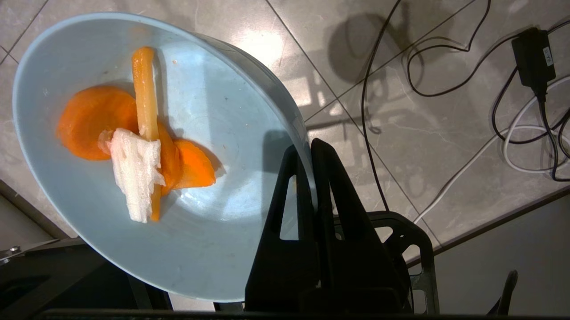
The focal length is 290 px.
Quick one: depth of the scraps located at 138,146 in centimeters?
Somewhere near 12.0 centimetres.
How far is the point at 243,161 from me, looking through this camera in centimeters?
I'd say 14.5 centimetres.
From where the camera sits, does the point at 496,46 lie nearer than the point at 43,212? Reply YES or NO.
YES
